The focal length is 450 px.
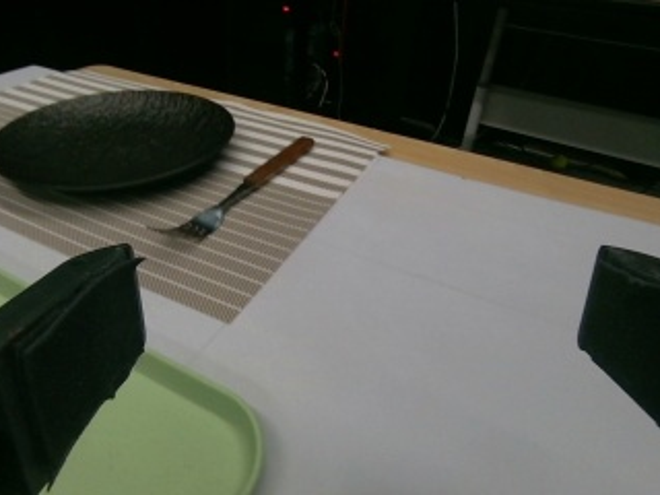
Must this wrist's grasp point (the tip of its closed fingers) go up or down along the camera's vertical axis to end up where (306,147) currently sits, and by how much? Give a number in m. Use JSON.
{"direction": "up", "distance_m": 0.102}

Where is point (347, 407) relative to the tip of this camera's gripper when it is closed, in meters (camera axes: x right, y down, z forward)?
(0.002, 0.072, 0.109)

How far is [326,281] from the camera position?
0.957 feet

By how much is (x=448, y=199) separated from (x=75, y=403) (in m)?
0.347

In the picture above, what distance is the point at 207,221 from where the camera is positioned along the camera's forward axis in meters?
0.332

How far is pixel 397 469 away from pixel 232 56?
1682 mm

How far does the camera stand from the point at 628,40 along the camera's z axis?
1.340 m

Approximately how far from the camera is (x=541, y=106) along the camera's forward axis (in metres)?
1.515

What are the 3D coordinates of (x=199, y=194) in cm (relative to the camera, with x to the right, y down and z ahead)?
(-10.7, -4.3, 36.4)

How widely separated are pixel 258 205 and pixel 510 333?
8.06 inches

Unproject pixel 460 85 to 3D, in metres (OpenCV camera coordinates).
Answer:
(0.471, -0.583, 1.618)

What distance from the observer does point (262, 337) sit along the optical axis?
25.2 cm

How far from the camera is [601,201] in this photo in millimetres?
419

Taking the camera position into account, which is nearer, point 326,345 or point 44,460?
point 44,460

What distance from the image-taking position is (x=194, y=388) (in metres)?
0.211

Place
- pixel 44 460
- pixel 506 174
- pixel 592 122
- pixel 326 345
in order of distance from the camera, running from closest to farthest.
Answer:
pixel 44 460
pixel 326 345
pixel 506 174
pixel 592 122

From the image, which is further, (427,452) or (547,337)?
(547,337)

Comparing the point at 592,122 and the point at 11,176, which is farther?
the point at 592,122

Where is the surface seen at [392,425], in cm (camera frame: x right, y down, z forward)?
(3.0, 8.5, 21.5)

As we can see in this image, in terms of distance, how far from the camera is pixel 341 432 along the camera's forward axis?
0.692ft

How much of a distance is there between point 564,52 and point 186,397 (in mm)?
1615

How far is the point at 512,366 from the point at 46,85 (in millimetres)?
598

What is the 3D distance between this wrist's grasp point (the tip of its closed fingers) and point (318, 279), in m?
0.181

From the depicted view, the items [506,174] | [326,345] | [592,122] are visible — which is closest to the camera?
[326,345]

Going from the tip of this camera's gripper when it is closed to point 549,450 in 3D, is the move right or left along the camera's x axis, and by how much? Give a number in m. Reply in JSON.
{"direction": "right", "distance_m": 0.095}

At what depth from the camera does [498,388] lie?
9.24 inches

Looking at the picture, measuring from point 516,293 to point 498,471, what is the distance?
12.4 cm
